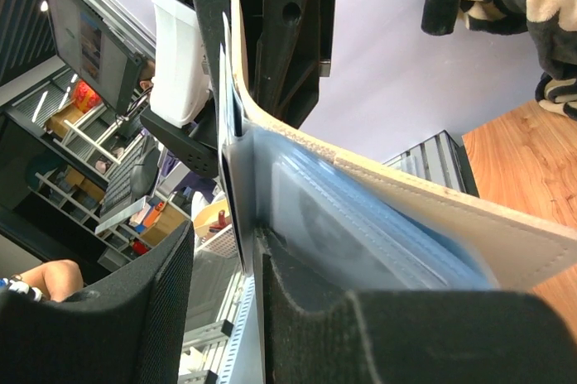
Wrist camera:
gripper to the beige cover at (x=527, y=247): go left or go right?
right
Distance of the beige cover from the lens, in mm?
81 millimetres
